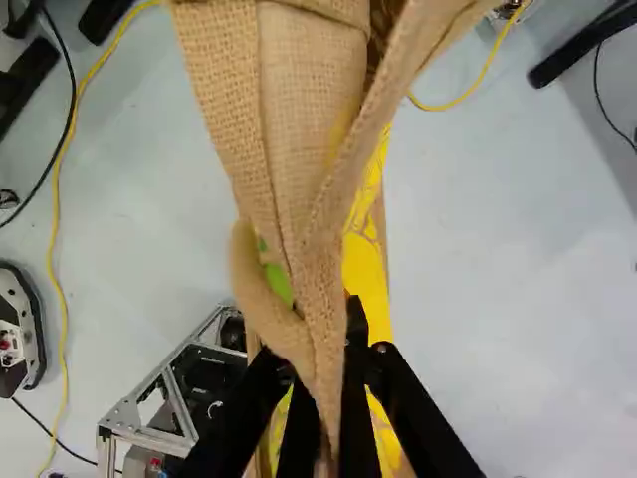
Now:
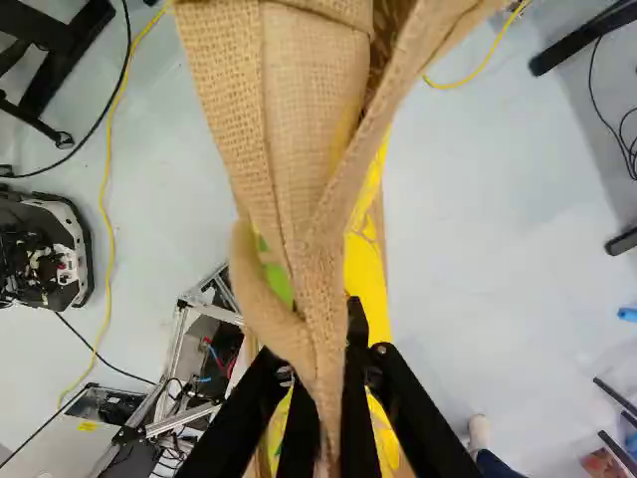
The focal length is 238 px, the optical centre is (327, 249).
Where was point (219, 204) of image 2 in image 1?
[187, 258]
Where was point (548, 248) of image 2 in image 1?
[576, 277]
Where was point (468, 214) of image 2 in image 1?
[480, 247]
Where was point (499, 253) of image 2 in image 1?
[521, 288]
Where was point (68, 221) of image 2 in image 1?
[11, 292]
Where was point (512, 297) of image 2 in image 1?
[541, 337]
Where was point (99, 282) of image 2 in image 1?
[51, 357]
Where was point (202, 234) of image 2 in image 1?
[169, 294]
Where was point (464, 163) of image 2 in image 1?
[468, 190]
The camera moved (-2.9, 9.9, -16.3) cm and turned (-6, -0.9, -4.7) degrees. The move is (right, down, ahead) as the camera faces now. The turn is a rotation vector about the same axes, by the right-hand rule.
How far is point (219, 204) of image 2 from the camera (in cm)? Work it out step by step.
Match in image 1: (187, 258)
Lens distortion: small
Without the rotation = (187, 258) rotated by (6, 0.9, 4.7) degrees = (192, 222)
Parallax in x = 192 − 219 = -27 px
Pixels from centre = 192 − 327 = -135 px
Depth = (focal length × move right − pixels from centre × move ahead) / parallax = (238 × (-2.9) − (-135) × (-16.3)) / (-27) = (-690.2 − 2200.5) / (-27) = -2890.7 / (-27) = 107.1 cm
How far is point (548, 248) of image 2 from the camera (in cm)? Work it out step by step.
Match in image 1: (576, 277)
Lens distortion: too large to triangulate
Depth ≈ 106.2 cm
